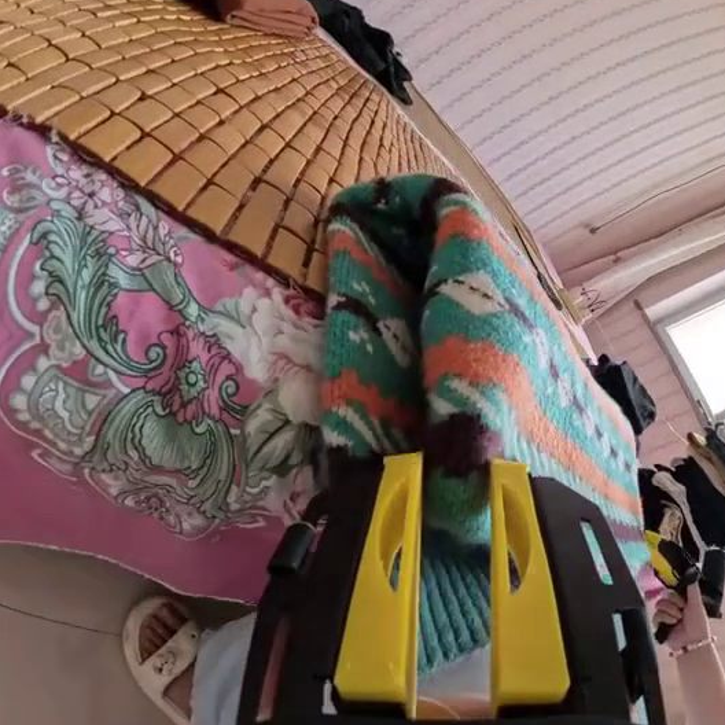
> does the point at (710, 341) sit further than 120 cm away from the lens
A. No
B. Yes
B
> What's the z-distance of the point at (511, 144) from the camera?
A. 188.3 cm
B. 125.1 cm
A
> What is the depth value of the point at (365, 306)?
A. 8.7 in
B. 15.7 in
A
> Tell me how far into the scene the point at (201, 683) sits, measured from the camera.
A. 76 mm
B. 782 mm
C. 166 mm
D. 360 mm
D
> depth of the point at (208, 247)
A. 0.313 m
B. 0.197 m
B
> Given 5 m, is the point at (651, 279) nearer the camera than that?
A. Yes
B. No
A
